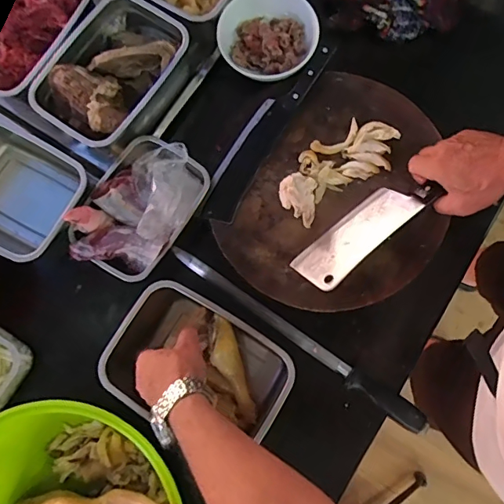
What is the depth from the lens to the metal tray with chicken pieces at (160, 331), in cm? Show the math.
Opposite edges: (119, 325), (275, 419)
Real span parallel to the image plane ≈ 23.1 cm
Span in pixels = √((275 − 119)² + (419 − 325)²) = 182 px
Focal length ≈ 460 px
Depth = focal length × real span ÷ span in pixels = 460 × 23.1 ÷ 182 = 58.4 cm
